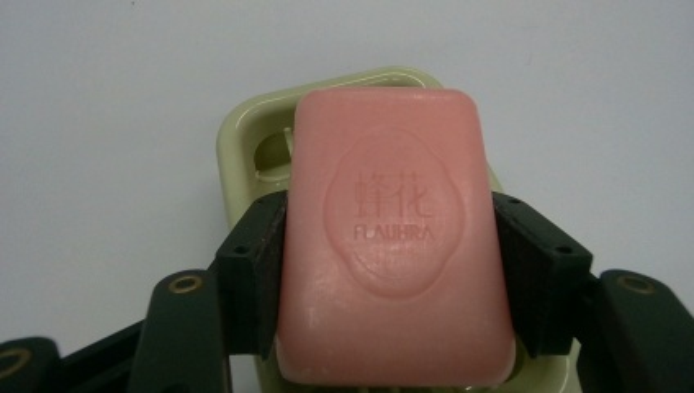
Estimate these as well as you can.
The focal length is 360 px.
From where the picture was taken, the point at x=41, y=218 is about one hundred forty-two millimetres away.
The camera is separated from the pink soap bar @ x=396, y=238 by seventy-two millimetres.
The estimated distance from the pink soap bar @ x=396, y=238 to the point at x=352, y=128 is twenty-seven millimetres.
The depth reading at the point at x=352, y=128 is eighty millimetres.
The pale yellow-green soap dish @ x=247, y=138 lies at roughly one hundred twenty-four millimetres from the camera.
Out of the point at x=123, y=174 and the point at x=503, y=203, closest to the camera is the point at x=503, y=203.
